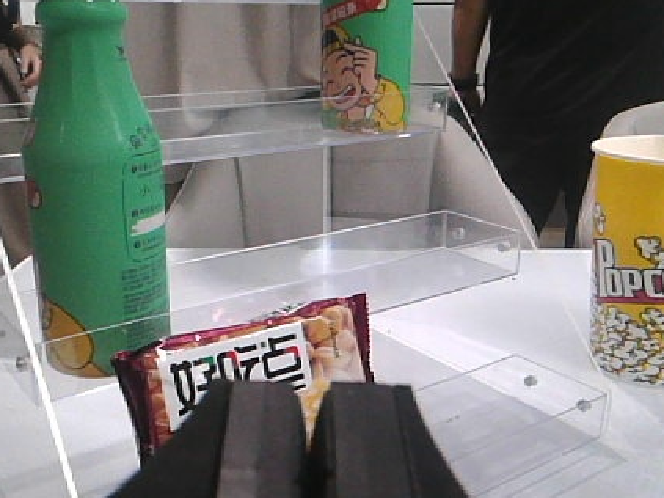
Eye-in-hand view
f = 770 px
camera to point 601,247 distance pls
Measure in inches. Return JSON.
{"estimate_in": 23.5}
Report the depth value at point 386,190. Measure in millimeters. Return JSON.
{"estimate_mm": 1098}
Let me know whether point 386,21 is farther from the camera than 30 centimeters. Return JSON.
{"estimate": true}
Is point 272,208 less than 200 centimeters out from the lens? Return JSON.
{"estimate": true}
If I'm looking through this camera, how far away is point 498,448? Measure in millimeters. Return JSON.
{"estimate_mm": 511}
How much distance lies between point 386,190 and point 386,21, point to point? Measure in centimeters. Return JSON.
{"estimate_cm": 57.7}
